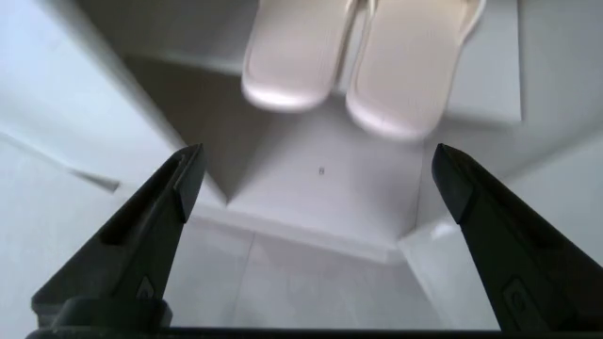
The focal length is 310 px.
Query: camera to the point at (55, 206) longer than camera to the point at (260, 302)?
Result: Yes
Query: From the camera's point of view, is the point at (217, 290) or the point at (40, 179) farther away?
Result: point at (40, 179)
Query: Looking at this photo, what's the depth of the point at (282, 311)? Give it in millimetres.
Result: 458
Query: Is the separation between the point at (116, 196) and the camera under 900 millimeters?
Result: Yes
Query: Distance of the point at (27, 226) from the lens? Give it in millimetres.
Result: 524
